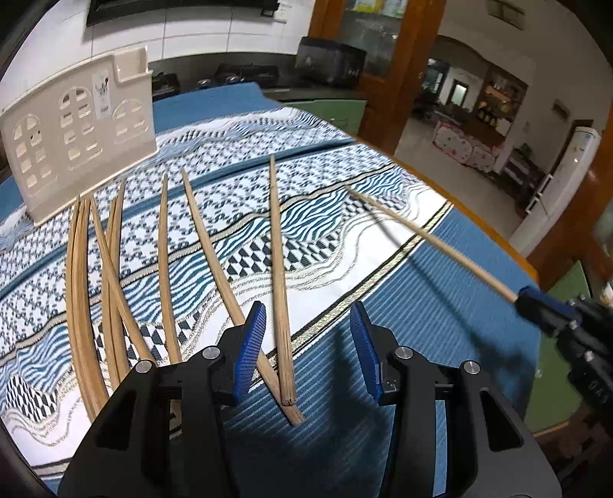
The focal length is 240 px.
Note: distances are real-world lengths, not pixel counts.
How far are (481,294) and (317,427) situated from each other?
190 mm

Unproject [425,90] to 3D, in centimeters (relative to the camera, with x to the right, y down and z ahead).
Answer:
(247.1, -331.8, 373.2)

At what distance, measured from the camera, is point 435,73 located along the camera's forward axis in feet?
11.116

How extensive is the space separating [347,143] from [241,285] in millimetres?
275

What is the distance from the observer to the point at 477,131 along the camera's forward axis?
10.064ft

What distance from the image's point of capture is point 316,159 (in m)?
0.278

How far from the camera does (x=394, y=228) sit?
0.216m

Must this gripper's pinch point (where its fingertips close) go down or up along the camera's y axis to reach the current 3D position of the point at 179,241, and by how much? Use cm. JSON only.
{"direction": "up", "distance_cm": 3.9}

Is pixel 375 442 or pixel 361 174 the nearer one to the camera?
pixel 375 442

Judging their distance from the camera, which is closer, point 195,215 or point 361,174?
point 195,215

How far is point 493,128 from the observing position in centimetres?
281.7

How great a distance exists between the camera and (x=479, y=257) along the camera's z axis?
217 millimetres

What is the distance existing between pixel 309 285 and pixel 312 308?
1.8cm

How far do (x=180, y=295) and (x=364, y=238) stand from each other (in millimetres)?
150

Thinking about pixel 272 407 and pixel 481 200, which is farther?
pixel 481 200

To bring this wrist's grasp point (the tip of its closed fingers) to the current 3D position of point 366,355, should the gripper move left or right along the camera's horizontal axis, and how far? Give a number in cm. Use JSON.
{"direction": "right", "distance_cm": 2.3}

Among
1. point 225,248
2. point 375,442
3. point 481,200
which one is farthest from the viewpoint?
point 481,200

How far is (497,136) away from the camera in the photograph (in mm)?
2782

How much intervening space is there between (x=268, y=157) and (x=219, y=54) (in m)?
1.019

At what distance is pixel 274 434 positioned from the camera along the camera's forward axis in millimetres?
92

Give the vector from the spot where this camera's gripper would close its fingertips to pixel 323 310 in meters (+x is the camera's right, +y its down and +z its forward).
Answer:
(0.010, 0.005, 0.017)

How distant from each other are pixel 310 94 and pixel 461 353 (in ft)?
3.010

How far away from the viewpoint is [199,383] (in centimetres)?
5.9

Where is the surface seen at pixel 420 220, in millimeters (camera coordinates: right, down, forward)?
(121, -30, 237)

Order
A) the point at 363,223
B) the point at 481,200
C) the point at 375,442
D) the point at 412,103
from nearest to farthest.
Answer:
the point at 375,442 < the point at 363,223 < the point at 412,103 < the point at 481,200

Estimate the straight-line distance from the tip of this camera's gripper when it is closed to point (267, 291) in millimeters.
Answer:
33

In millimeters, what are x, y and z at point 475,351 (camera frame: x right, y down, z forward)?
(134, 83, 142)
